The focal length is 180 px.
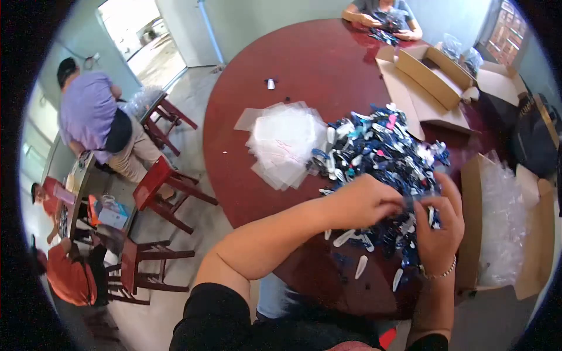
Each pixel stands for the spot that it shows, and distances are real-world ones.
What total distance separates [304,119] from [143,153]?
43.94 inches

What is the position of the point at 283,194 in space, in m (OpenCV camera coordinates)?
(-0.026, 0.039, 0.364)

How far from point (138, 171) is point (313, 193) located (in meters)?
1.271

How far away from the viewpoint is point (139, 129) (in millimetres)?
813

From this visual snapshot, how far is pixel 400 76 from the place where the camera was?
47.9 centimetres

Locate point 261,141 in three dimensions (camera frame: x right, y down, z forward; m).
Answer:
(-0.079, -0.079, 0.398)

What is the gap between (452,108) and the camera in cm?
41.5

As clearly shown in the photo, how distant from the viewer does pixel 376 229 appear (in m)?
0.307

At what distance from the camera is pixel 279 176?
1.223 ft

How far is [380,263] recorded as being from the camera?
29.3cm

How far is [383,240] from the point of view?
0.983ft

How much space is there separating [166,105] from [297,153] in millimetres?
1587

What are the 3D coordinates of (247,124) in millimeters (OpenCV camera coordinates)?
(-120, -127, 422)

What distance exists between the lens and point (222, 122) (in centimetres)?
44.0

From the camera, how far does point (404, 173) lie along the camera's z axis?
0.312 m

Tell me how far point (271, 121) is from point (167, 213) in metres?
1.011
